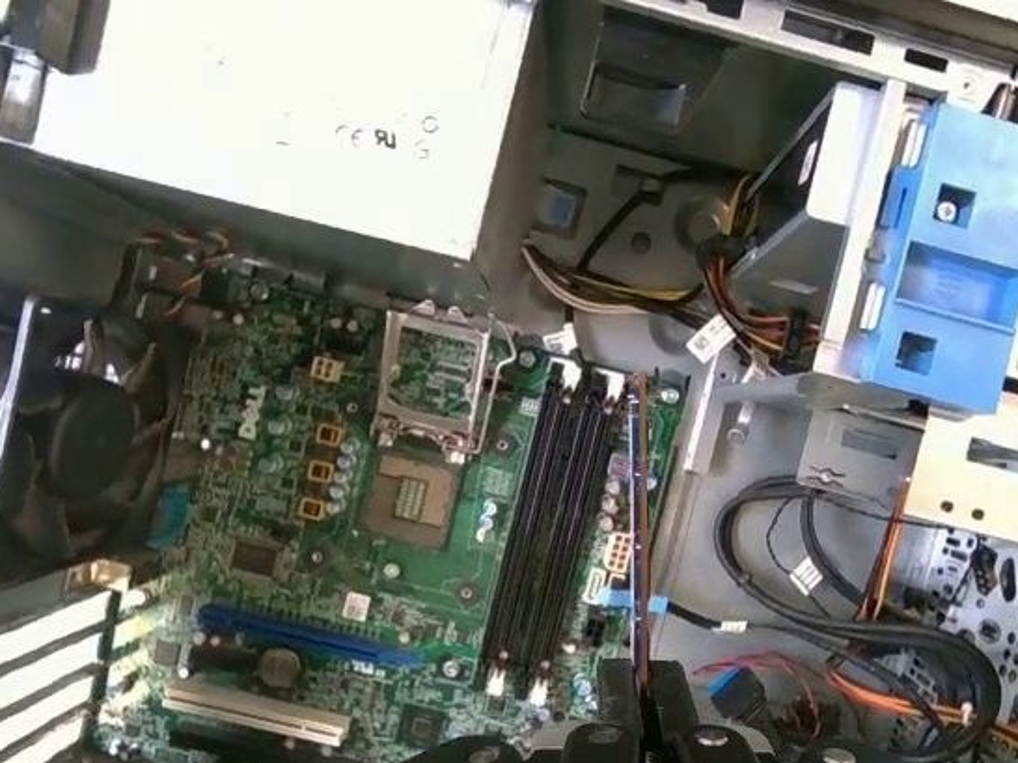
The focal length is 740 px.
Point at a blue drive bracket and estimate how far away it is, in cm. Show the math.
Position in the image: (959, 219)
Edge pixels: (916, 394), (987, 118)
Apparent span = √((987 - 916)² + (394 - 118)²) = 285 px
Real span ≈ 8.0 cm
Depth = focal length × real span / apparent span = 740 × 8.0 / 285 = 20.8 cm
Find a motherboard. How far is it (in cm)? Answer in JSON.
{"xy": [392, 540], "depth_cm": 36.1}
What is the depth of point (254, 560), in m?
0.358
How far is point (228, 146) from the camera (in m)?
0.211
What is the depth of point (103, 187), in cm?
23.9
